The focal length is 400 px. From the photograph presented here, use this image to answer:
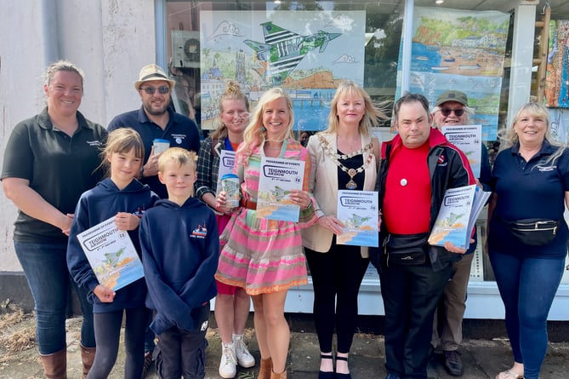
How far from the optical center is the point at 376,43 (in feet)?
13.0

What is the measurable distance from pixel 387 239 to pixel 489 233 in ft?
2.75

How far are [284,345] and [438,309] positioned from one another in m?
1.43

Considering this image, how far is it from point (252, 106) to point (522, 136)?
7.92 ft

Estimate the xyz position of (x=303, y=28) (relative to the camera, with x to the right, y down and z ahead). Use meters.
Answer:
(0.18, -1.58, 3.97)

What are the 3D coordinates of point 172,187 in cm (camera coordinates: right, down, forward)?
(-62, -1, 224)

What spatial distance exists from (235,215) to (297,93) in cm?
185

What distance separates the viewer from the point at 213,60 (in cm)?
400

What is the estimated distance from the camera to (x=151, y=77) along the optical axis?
9.43 ft

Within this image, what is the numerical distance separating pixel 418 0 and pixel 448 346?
3155mm

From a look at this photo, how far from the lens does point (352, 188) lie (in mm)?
2658

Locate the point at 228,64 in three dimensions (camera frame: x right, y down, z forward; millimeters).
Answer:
(-557, -1240, 4004)

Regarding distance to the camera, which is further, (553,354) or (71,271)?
(553,354)

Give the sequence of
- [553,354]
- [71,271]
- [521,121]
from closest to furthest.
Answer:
1. [71,271]
2. [521,121]
3. [553,354]

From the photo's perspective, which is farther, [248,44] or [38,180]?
[248,44]

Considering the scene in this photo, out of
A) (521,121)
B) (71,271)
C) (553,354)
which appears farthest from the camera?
(553,354)

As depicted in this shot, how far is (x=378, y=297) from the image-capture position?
3811mm

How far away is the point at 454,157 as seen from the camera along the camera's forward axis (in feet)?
8.00

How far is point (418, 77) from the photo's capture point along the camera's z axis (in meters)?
3.96

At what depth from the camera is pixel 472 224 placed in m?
2.46

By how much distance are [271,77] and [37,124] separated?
86.3 inches

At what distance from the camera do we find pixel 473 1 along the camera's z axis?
388 centimetres

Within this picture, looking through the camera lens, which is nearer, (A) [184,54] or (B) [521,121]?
(B) [521,121]
